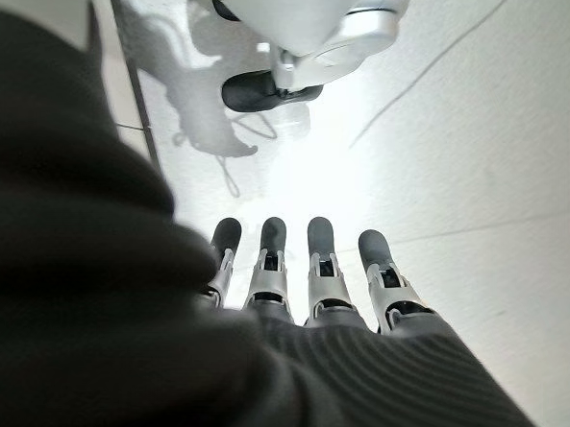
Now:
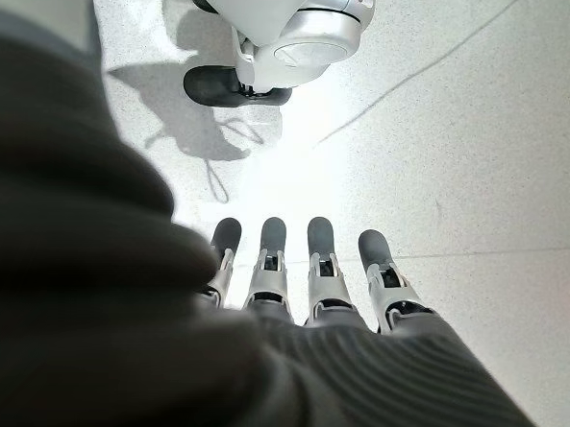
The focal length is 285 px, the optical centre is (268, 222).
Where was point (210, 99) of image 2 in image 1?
[247, 105]
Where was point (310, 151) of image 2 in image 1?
[349, 138]
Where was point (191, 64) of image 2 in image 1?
[225, 73]
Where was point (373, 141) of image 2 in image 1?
[412, 118]
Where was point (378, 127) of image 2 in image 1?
[416, 102]
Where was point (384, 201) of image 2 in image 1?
[431, 176]
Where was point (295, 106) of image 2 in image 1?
[329, 97]
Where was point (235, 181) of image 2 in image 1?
[279, 179]
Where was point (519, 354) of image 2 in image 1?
out of view
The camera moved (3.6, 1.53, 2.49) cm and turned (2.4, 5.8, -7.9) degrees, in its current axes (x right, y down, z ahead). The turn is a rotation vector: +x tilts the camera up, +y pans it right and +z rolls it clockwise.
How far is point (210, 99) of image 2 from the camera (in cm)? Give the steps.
In image 1: (247, 105)
Lens distortion: small
With the camera's turn undone = (247, 105) rotated by (-2.4, -5.8, 7.9) degrees = (234, 114)
Parallax in x = 234 - 210 = 24 px
Pixels from centre = 234 - 268 = -34 px
Depth = (focal length × move right - pixels from centre × move ahead) / parallax = (285 × 3.6 - (-34) × 2.49) / 24 = (1026 - (-84.66)) / 24 = 1110.66 / 24 = 46.3 cm
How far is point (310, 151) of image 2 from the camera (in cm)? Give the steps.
In image 1: (349, 138)
Lens distortion: small
With the camera's turn undone = (349, 138) rotated by (-2.4, -5.8, 7.9) degrees = (327, 162)
Parallax in x = 327 - 310 = 17 px
Pixels from centre = 327 - 268 = 59 px
Depth = (focal length × move right - pixels from centre × move ahead) / parallax = (285 × 3.6 - 59 × 2.49) / 17 = (1026 - 146.91) / 17 = 879.09 / 17 = 51.7 cm
